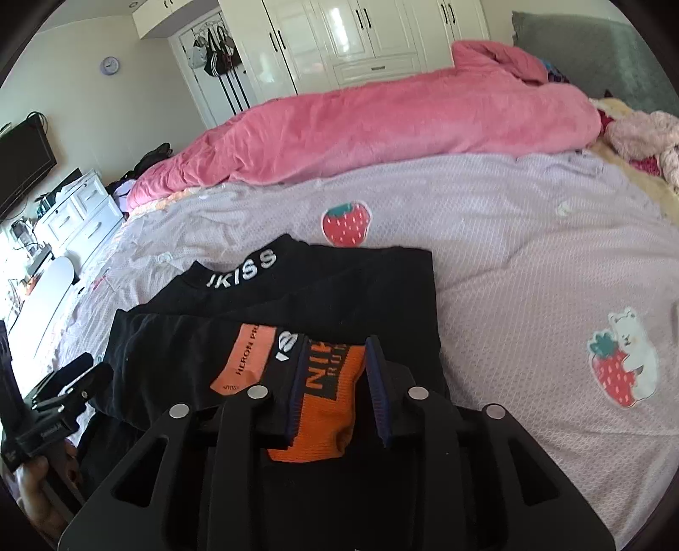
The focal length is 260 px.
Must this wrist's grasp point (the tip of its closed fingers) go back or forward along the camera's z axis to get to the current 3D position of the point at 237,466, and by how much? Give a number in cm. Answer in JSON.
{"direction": "back", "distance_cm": 8.3}

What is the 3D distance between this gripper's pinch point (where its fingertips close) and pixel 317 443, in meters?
0.062

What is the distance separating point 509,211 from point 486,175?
8.4 centimetres

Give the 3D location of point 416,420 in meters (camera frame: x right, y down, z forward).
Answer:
(0.024, 0.043, 0.068)

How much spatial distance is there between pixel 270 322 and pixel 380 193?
205 millimetres

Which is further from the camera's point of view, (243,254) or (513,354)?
(243,254)

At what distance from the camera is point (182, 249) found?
1.224ft

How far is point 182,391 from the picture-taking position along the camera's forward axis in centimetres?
18.1

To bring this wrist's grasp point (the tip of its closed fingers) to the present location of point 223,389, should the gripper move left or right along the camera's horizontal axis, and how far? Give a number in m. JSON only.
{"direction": "left", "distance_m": 0.091}

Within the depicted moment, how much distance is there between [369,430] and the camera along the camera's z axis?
0.448 ft

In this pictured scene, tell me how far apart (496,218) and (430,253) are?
95mm

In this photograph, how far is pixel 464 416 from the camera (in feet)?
0.225

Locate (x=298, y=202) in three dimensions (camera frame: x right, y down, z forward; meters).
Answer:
(-0.055, -0.108, 0.357)

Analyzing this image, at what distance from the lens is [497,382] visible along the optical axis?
14.1 cm

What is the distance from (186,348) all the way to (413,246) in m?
0.243

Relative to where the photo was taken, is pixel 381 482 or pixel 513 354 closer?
pixel 381 482

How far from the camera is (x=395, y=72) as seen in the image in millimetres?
1783

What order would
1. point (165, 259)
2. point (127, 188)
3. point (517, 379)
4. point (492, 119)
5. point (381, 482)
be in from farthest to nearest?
point (127, 188) > point (165, 259) > point (492, 119) > point (517, 379) > point (381, 482)

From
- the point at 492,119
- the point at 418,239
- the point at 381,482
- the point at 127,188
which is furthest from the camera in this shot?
the point at 127,188

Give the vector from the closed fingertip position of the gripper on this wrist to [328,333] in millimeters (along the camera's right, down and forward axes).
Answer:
(-8, 5, 66)

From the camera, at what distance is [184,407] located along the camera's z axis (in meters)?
0.063

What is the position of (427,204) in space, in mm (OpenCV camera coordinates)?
(104, -85, 277)

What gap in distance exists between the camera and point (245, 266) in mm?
271

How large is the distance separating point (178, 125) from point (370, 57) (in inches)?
85.48

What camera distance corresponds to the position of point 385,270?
216 mm

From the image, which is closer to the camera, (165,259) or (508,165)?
(508,165)

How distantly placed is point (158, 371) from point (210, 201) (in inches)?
14.54
